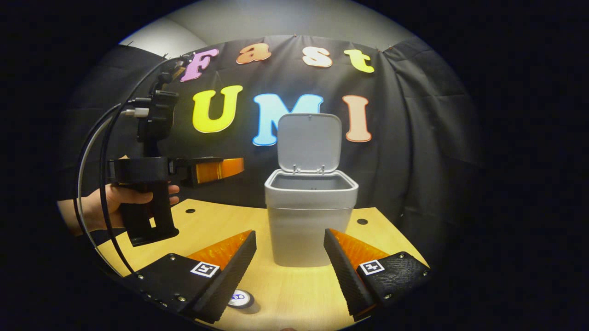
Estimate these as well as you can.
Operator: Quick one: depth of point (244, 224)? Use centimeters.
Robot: Maybe 55.8 centimeters.
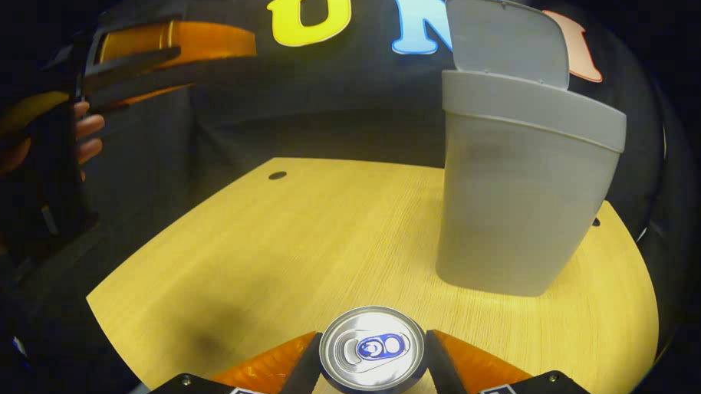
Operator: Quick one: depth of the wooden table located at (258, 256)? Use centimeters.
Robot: Maybe 39.3 centimeters.
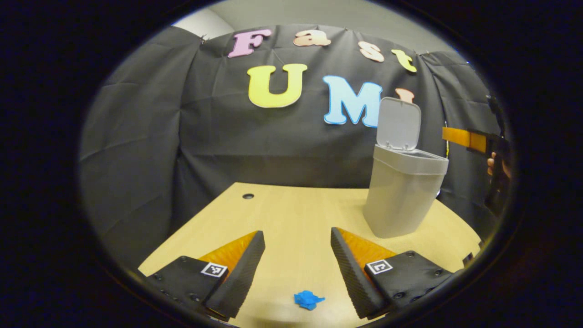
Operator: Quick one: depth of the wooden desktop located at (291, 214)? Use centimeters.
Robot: Maybe 51.1 centimeters.
